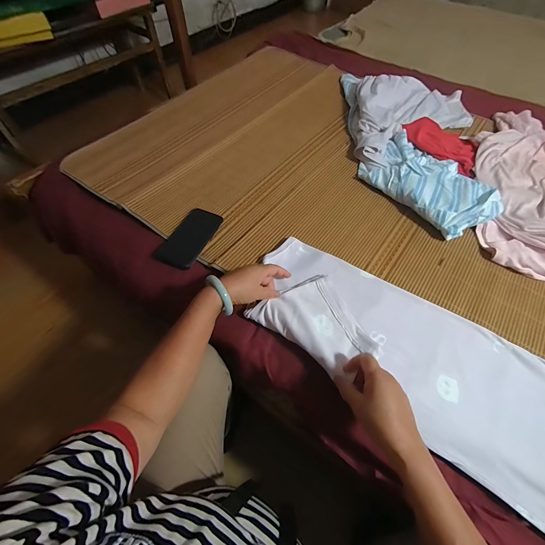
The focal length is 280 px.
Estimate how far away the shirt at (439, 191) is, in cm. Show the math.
Opposite edges: (387, 144), (494, 218)
Physical size parallel to the image plane ≈ 33.8 cm
Size in pixels = √((494 − 387)² + (218 − 144)²) = 130 px
Distance = focal length × physical size / size in pixels = 280 × 33.8 / 130 = 72.8 cm
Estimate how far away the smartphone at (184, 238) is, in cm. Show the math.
Opposite edges: (208, 211), (168, 265)
Physical size parallel to the image plane ≈ 15.1 cm
Size in pixels = √((208 − 168)² + (265 − 211)²) = 67 px
Distance = focal length × physical size / size in pixels = 280 × 15.1 / 67 = 63.1 cm
